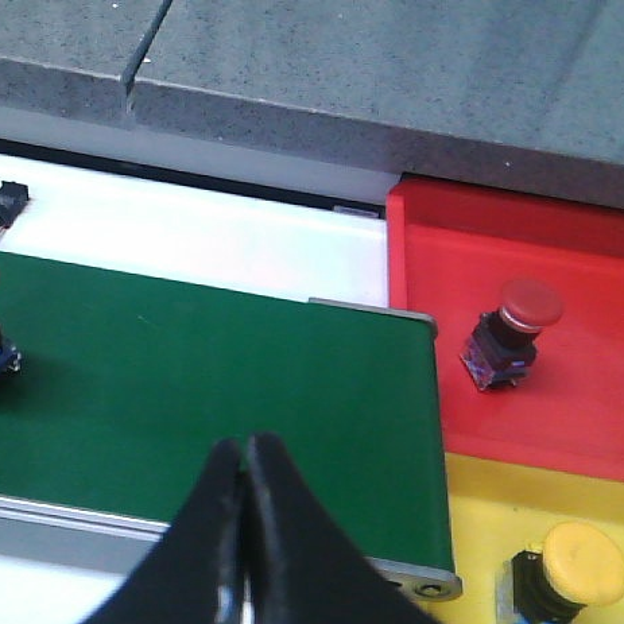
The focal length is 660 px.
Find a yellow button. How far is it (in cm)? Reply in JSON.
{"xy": [586, 572], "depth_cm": 28.9}
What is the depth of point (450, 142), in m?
0.478
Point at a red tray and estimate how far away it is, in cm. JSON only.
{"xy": [592, 410], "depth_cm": 43.4}
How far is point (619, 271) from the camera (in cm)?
52.6
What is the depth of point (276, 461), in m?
0.101
